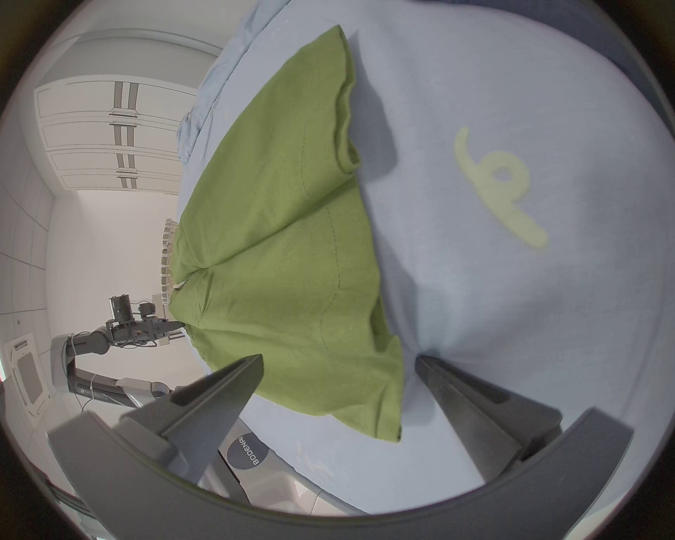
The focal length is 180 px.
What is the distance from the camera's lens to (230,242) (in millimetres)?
150

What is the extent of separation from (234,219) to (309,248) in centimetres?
8.5

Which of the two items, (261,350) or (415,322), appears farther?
(261,350)

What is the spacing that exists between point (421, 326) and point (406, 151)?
7.2 centimetres

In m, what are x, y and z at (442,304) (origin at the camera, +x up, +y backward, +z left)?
(-0.013, -0.061, -0.039)

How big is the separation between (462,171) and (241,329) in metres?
0.169

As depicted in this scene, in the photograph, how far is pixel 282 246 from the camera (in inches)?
4.59

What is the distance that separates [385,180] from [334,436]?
0.520 feet

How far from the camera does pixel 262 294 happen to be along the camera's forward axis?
0.130 metres

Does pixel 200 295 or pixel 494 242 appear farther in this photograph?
pixel 200 295

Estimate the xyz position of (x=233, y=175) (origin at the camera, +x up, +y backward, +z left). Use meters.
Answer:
(0.077, -0.126, 0.084)

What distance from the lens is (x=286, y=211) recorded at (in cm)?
10.1

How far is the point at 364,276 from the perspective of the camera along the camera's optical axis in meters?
0.082

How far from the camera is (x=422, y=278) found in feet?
0.215

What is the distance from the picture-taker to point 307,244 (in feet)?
0.338

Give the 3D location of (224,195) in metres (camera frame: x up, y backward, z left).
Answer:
(0.065, -0.138, 0.099)

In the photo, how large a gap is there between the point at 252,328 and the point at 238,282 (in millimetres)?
59

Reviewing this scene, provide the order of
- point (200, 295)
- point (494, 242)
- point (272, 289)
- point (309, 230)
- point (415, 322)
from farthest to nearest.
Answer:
point (200, 295) > point (272, 289) > point (309, 230) > point (415, 322) > point (494, 242)

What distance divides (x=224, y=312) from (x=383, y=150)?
184 mm

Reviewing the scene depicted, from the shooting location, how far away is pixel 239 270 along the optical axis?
0.532ft

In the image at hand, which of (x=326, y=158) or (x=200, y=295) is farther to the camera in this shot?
(x=200, y=295)

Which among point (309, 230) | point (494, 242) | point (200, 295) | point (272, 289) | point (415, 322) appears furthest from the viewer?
point (200, 295)

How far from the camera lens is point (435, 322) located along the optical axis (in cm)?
6.3
